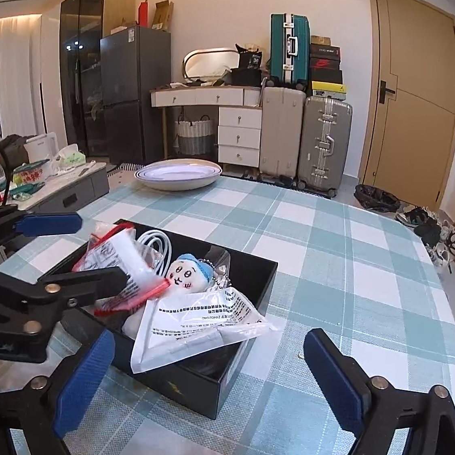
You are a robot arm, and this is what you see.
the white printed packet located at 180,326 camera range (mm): 147
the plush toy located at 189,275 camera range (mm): 182
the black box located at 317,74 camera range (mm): 1276
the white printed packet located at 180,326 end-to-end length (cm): 7
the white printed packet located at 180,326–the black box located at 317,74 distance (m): 1.98
